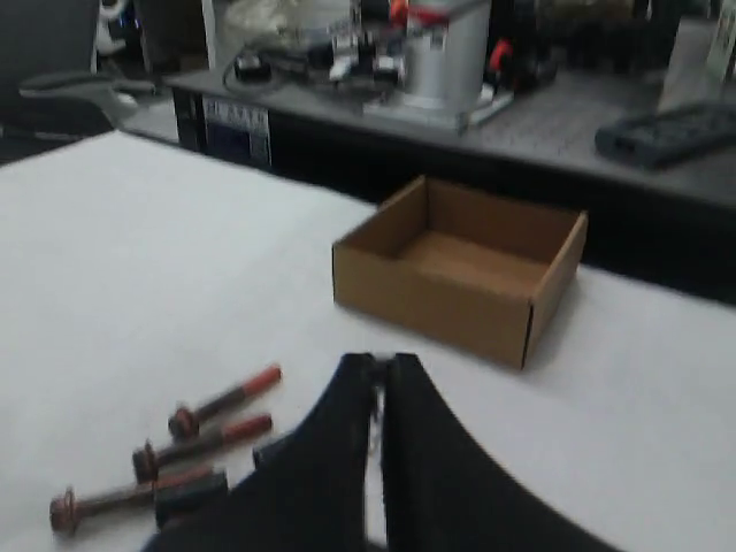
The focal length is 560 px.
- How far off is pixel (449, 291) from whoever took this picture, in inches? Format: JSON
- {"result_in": 14}
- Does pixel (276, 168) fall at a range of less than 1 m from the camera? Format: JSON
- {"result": true}
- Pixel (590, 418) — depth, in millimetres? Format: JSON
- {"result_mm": 325}
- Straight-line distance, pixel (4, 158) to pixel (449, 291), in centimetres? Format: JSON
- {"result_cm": 147}
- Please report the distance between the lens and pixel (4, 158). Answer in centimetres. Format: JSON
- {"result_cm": 143}
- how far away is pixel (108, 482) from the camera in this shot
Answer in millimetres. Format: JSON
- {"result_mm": 289}
